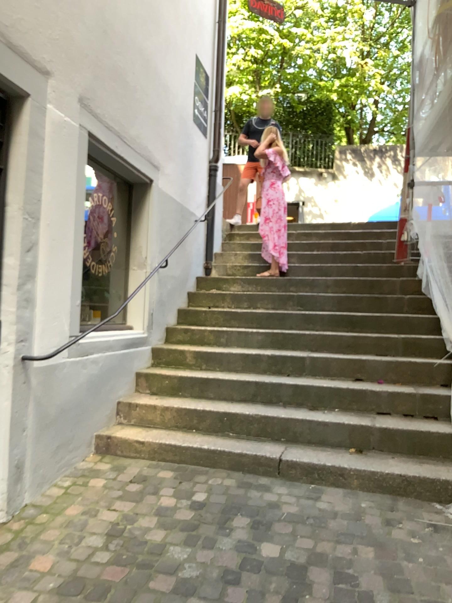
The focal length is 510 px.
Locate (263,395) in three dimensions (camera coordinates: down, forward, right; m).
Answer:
(0.70, 3.71, 0.27)

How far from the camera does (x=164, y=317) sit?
4.71 metres

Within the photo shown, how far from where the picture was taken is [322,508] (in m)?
2.62

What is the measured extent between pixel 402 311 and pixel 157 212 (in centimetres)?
233

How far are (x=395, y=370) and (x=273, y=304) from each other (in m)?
1.47

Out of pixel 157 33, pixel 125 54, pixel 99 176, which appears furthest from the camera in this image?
pixel 157 33

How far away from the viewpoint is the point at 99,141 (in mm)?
3332

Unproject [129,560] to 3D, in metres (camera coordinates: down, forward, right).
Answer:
(1.12, 2.19, -0.42)

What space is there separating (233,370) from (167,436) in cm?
84

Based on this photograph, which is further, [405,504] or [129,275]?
[129,275]

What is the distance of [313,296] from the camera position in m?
4.94

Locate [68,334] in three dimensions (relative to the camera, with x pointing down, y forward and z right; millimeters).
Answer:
(207, 3025, -945)

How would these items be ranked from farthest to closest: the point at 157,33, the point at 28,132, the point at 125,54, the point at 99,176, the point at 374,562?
1. the point at 157,33
2. the point at 99,176
3. the point at 125,54
4. the point at 28,132
5. the point at 374,562

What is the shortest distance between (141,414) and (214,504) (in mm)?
1109

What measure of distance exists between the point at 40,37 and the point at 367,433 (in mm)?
2982

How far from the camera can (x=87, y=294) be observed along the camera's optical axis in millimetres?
4152

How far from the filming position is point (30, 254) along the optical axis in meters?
2.62

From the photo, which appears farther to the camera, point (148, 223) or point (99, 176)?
point (148, 223)

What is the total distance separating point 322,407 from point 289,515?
1.11 meters

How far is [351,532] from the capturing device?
2.41m

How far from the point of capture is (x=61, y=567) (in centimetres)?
215

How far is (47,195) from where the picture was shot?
8.92ft

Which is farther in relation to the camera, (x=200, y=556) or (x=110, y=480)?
(x=110, y=480)
